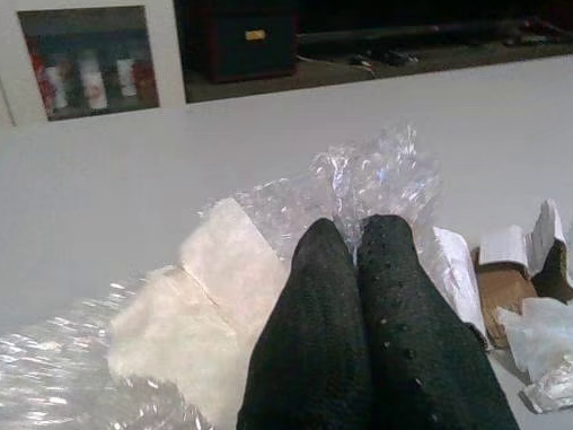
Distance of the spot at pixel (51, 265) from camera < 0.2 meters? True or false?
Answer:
false
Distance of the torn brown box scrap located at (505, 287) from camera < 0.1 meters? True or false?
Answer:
false
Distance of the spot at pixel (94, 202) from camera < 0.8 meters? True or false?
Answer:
true
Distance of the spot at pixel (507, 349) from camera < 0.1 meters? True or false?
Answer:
false
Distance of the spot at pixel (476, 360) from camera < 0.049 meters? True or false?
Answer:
false
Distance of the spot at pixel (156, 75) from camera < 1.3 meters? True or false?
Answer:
true
